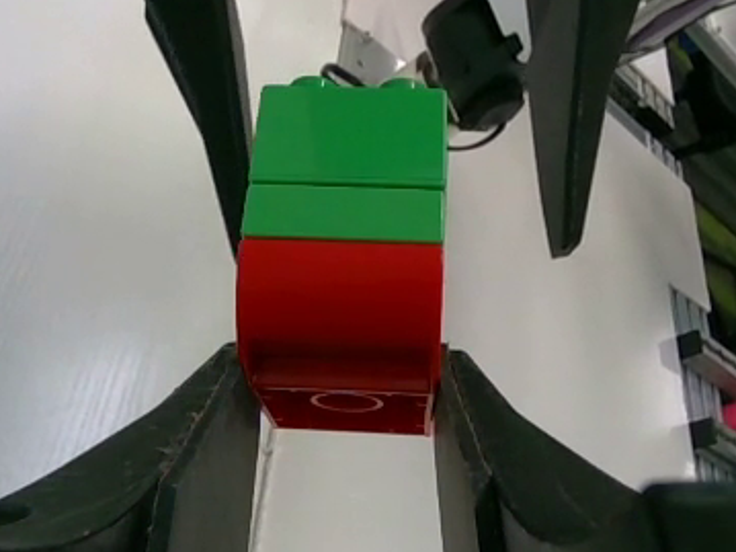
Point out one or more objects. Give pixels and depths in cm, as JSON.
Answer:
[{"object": "bricks", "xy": [343, 245], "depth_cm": 12.4}]

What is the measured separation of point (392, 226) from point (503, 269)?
0.594 meters

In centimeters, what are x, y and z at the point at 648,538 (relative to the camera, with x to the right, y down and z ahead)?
(1.4, 1.3, 4.0)

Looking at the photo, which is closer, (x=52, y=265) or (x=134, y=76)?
(x=52, y=265)

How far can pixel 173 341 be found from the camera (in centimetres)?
45.5

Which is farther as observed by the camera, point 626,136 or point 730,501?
point 626,136

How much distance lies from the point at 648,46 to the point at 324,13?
0.404m

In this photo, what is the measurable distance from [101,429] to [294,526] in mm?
124

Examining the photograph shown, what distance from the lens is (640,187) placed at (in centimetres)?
99.1

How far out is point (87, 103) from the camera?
0.474 metres

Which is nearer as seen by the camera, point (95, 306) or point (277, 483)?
point (95, 306)

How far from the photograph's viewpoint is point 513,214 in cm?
75.5

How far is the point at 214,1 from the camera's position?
157 millimetres

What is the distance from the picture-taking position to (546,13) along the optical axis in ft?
0.606

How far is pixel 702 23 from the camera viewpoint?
1.410 meters

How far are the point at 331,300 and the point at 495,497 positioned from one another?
51 mm

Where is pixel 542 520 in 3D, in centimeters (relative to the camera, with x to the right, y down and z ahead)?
(1.5, 2.1, 7.0)

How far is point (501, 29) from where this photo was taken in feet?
1.682
